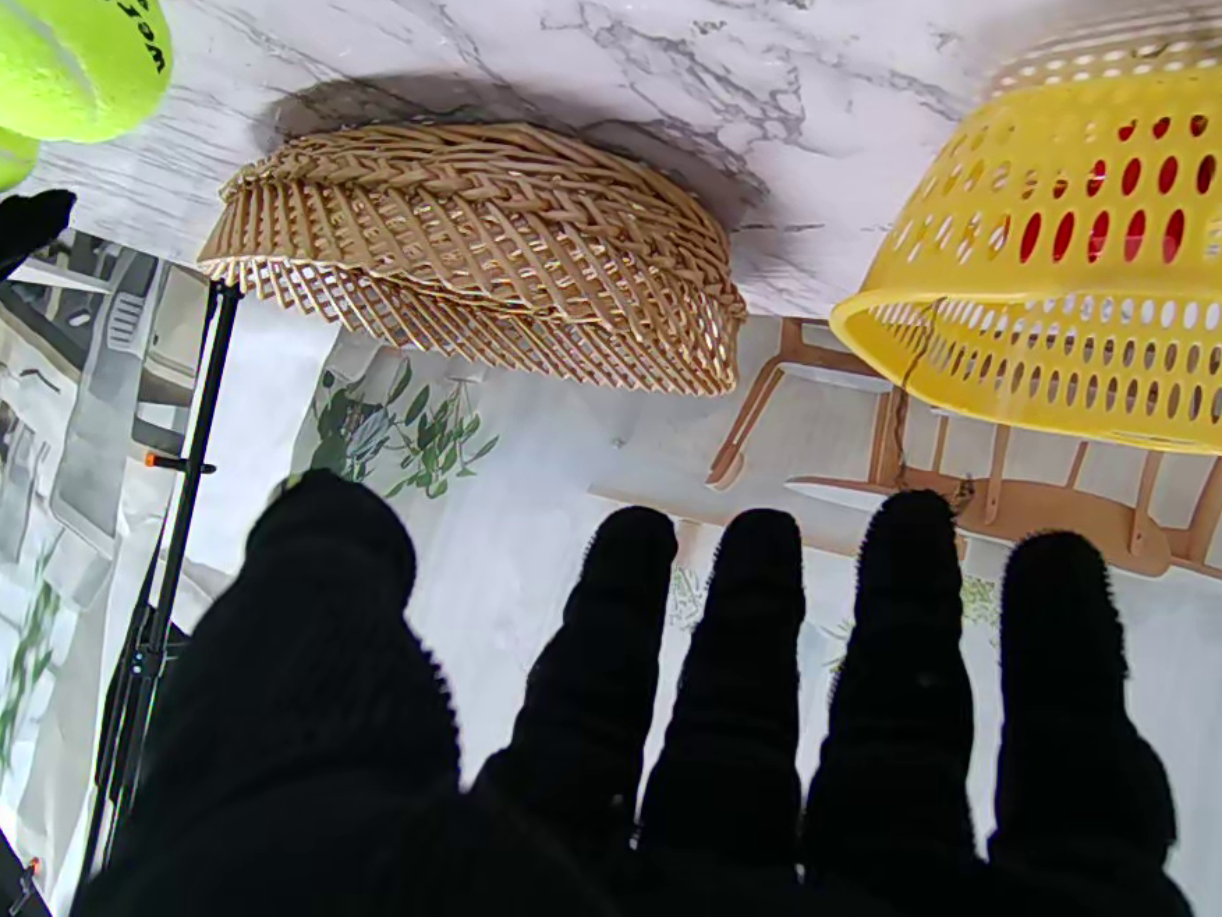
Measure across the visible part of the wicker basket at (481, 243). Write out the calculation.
Physical span ≈ 24.5 cm
Edges: (226, 189), (735, 289)
Span in pixels = √((735 - 226)² + (289 - 189)²) = 519 px
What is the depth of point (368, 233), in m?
0.28
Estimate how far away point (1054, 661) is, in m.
0.11
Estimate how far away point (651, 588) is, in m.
0.13
